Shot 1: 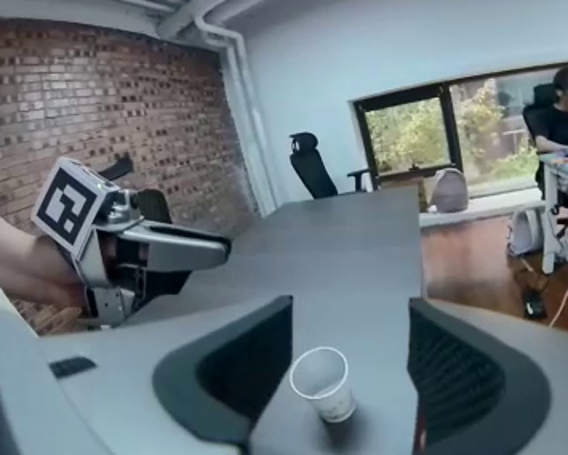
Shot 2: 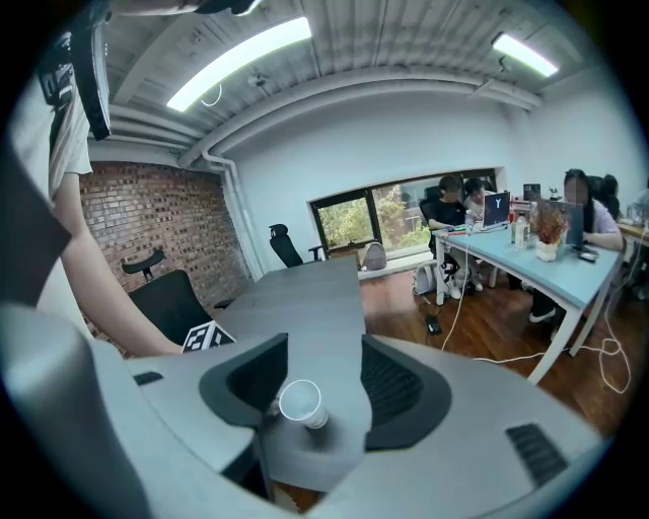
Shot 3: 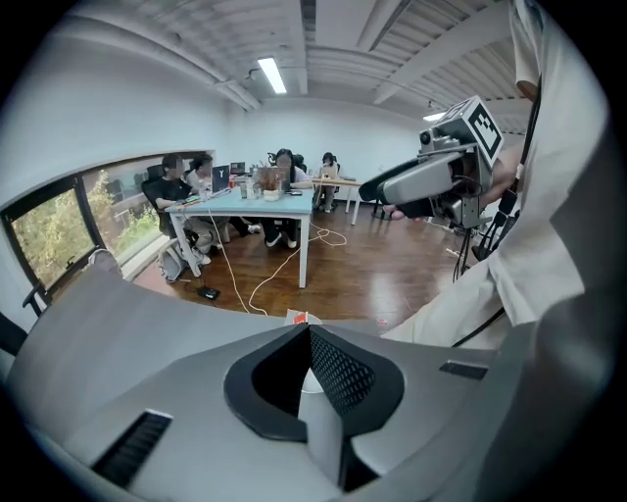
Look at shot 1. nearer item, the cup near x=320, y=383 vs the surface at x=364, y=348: the cup near x=320, y=383
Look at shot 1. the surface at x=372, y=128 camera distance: 6.9 ft
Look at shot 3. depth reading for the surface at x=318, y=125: 9.9 ft
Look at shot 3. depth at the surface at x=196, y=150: 6.6 ft
